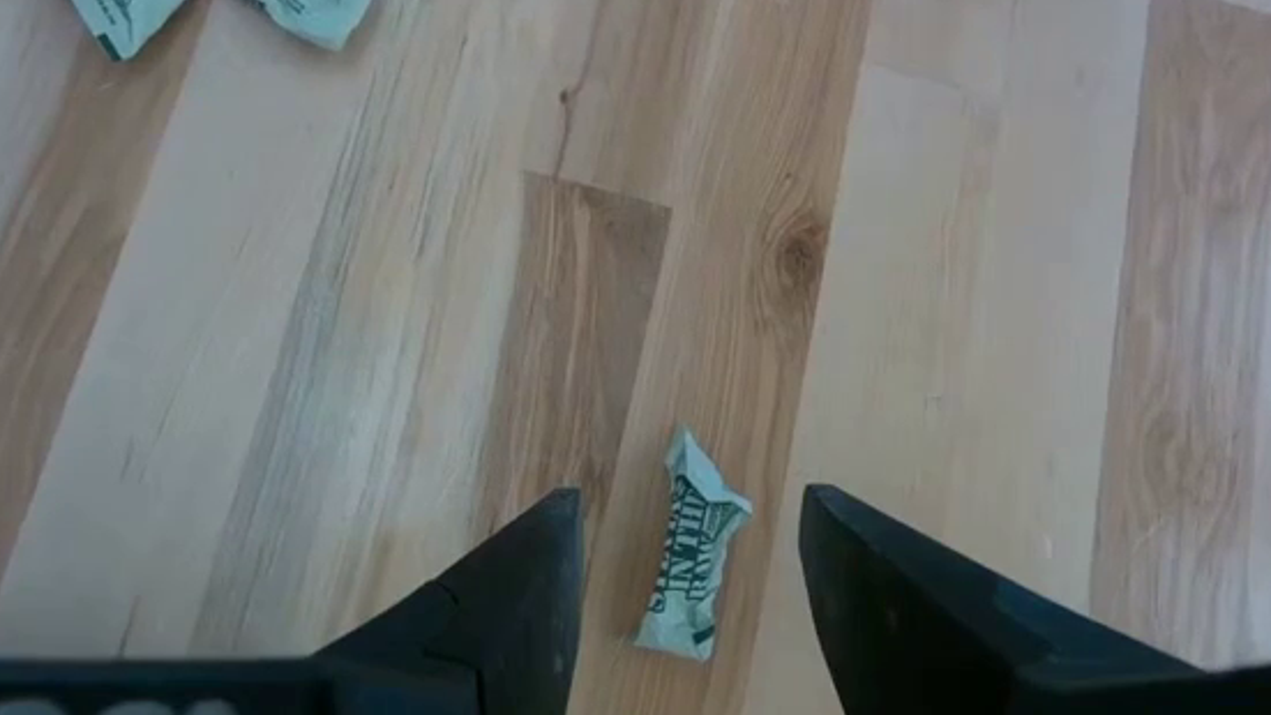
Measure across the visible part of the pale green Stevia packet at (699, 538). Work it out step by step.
Real span ~ 4.4 cm
Endpoints: (682, 653), (712, 461)
Span in the image = sqrt((712 - 682)**2 + (653 - 461)**2) = 194 px
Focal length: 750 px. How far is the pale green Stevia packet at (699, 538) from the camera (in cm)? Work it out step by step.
Depth = focal length * real span / span in the image = 750 * 4.4 / 194 = 17.0 cm
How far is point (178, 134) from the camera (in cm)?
18.6
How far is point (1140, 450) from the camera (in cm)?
20.6
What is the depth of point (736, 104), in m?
0.208
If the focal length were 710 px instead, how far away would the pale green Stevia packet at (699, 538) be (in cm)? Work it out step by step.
Depth = focal length * real span / span in the image = 710 * 4.4 / 194 = 16.1 cm
